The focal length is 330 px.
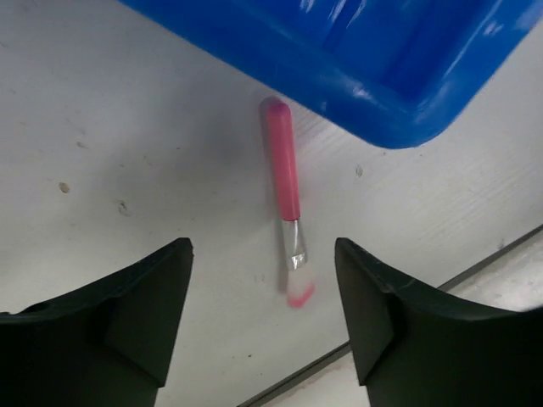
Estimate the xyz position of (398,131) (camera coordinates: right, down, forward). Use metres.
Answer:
(0.026, -0.016, 0.068)

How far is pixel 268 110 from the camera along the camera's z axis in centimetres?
14.5

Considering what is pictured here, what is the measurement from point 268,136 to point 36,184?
10.9 centimetres

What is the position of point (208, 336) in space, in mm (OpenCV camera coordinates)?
(-44, 86, 221)

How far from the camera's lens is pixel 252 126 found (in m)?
0.15

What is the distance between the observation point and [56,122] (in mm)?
138

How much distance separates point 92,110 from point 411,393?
148mm

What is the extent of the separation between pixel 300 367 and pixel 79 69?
0.782ft

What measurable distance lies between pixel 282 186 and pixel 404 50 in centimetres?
9.5

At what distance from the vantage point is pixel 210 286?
19.8 cm

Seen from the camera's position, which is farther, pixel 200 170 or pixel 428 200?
pixel 428 200

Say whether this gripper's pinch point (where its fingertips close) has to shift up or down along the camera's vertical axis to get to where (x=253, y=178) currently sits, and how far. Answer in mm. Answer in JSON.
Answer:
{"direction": "up", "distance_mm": 31}

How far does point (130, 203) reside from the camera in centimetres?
16.2

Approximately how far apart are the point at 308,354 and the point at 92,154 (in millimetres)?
198

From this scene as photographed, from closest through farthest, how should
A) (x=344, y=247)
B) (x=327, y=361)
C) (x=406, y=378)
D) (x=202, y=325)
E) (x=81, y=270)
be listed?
(x=406, y=378), (x=344, y=247), (x=81, y=270), (x=202, y=325), (x=327, y=361)

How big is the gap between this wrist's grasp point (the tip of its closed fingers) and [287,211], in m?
0.03

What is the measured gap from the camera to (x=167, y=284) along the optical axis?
0.12 metres

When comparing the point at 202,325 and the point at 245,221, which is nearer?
the point at 245,221

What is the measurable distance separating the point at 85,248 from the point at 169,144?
76 mm

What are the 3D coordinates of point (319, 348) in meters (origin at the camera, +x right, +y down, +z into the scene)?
(0.034, 0.104, 0.245)

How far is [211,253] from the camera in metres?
0.18

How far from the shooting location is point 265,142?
154mm

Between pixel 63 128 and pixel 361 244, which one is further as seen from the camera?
pixel 361 244

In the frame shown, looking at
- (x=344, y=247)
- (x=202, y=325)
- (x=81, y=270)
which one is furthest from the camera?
(x=202, y=325)

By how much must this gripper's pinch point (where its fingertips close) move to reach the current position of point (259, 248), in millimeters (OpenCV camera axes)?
(-2, 7, 38)

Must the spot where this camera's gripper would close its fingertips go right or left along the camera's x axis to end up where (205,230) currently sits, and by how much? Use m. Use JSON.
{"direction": "left", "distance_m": 0.030}

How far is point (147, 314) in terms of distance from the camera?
9.8 cm
